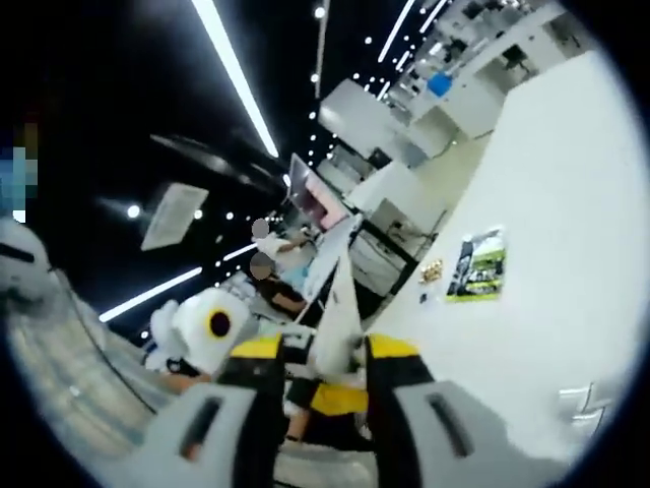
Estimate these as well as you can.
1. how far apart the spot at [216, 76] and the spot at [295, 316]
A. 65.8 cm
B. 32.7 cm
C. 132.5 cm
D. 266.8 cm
D
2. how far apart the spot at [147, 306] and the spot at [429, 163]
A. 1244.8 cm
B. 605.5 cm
B
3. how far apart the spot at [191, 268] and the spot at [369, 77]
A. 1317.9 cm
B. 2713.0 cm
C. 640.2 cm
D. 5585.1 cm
C
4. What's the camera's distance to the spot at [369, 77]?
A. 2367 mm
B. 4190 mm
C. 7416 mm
B
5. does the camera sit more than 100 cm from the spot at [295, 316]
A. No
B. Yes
B
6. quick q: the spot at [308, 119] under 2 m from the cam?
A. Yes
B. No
B
